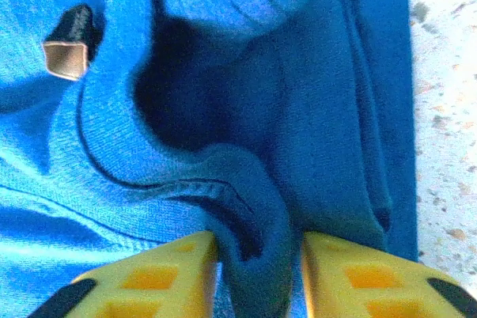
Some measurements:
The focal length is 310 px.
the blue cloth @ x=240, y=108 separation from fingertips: 4.2 cm
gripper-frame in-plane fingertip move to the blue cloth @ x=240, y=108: 0.5 cm to the left, then 3.9 cm up
